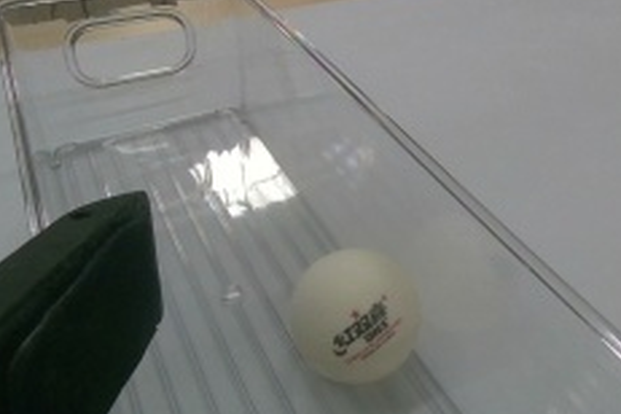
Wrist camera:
**Question:** Depth reading at the white ball at [353, 305]? No need to be exact. Use a full sentence.
**Answer:** The estimated depth of the white ball at [353, 305] from the camera is 165 millimeters.

**Question:** width of the white ball at [353, 305]? No need to be exact. Use a full sentence.
**Answer:** Edge to edge, the white ball at [353, 305] spans 38 millimeters.

